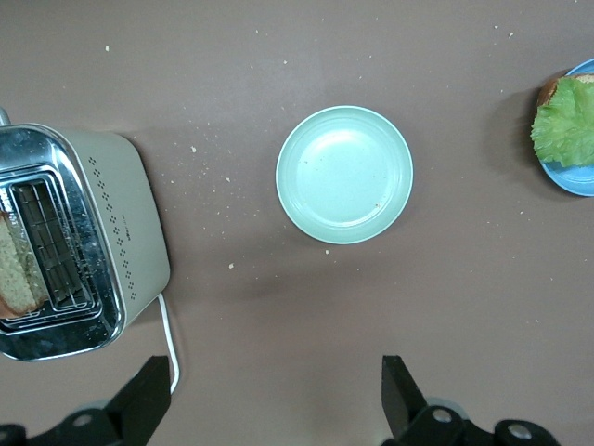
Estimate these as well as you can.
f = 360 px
- To hide the toaster, which half of the photo should you cover, the left or right?
= left
- If someone looks at this photo as it is, which side, left or right, should they search for the toaster?
= left
